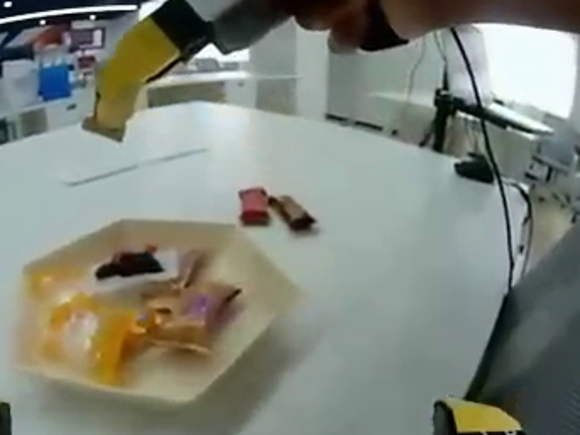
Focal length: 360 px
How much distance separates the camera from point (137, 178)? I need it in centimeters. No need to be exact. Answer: ~53 cm
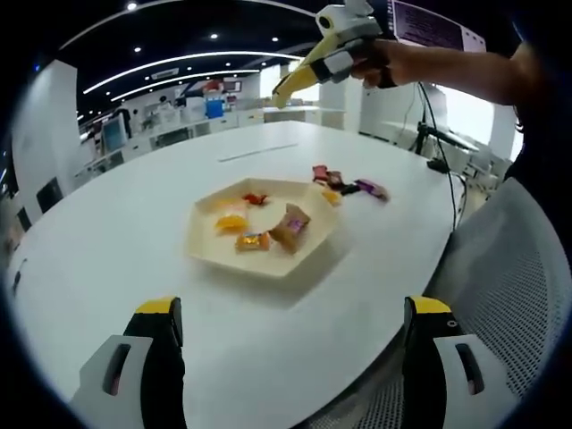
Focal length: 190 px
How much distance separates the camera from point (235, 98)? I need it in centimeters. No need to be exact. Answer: ~446 cm
